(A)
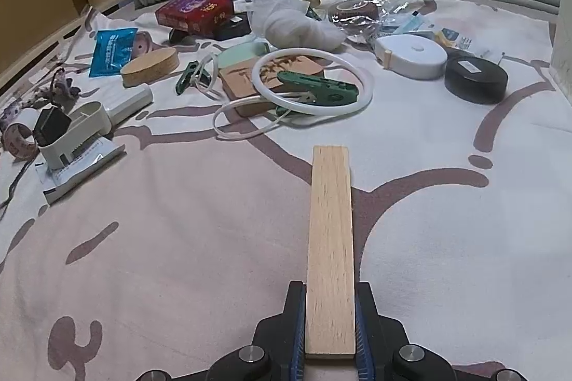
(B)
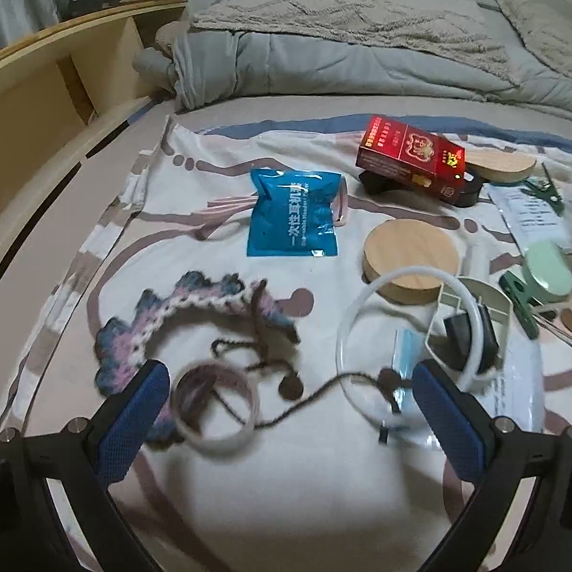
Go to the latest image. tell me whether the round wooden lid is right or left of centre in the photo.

Right.

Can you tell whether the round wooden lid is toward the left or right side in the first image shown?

Left.

